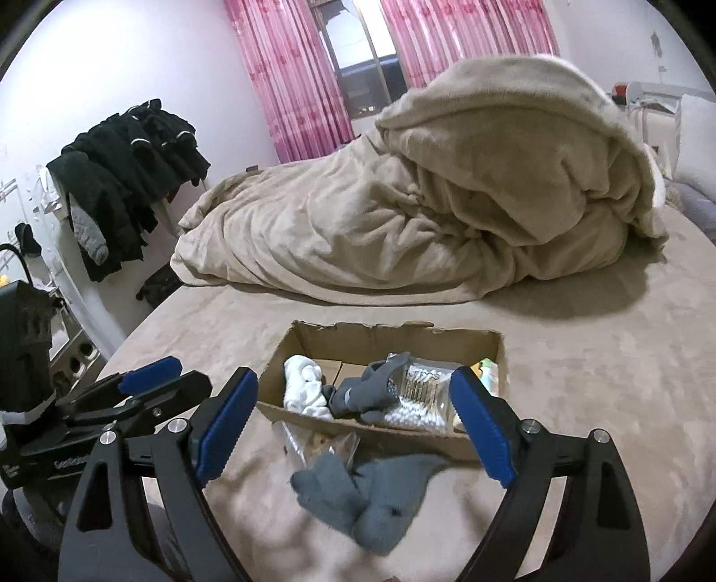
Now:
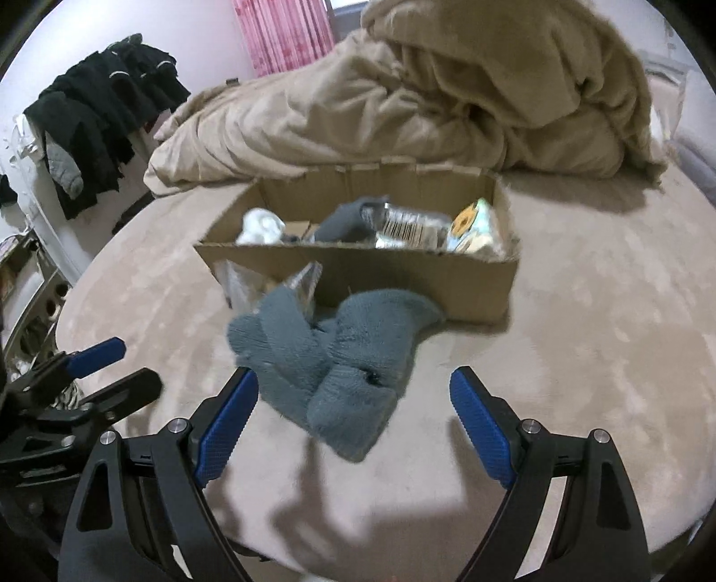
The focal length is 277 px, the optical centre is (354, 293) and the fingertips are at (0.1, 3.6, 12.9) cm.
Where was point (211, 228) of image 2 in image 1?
[260, 378]
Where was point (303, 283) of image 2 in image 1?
[345, 445]
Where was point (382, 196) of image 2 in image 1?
[404, 353]
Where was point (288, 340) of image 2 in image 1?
[338, 491]
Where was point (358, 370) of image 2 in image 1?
[386, 509]
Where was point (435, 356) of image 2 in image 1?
[441, 491]
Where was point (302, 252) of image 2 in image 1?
[344, 426]
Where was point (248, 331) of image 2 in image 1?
[307, 483]
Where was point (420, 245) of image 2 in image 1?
[434, 403]
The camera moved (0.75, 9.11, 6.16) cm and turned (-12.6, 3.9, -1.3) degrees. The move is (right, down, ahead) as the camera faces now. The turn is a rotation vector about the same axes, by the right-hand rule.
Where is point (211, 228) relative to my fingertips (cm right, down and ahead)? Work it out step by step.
Match in image 1: (260, 378)
Lens distortion: too large to triangulate
Estimated depth ~ 22.8 cm
Right of the camera ~ -13.3 cm
Down from the camera ~ -6.1 cm
Offset = (right, down, depth) - fingertips = (-13.3, -6.1, 22.8) - (0.1, 3.6, 12.9) = (-13.4, -9.7, 9.9) cm
Between the fingers? no
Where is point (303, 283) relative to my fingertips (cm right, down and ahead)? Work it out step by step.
Match in image 1: (345, 445)
Lens distortion: too large to triangulate
Estimated depth ~ 17.5 cm
Right of the camera = (x - centre x) * depth / focal length = (303 - 354) * 17.5 / 277 = -3.2 cm
Down from the camera = (y - centre y) * depth / focal length = (283 - 293) * 17.5 / 277 = -0.6 cm
Offset = (right, down, depth) - fingertips = (-3.2, -0.6, 17.5) - (0.1, 3.6, 12.9) = (-3.3, -4.2, 4.6) cm
Between the fingers? no
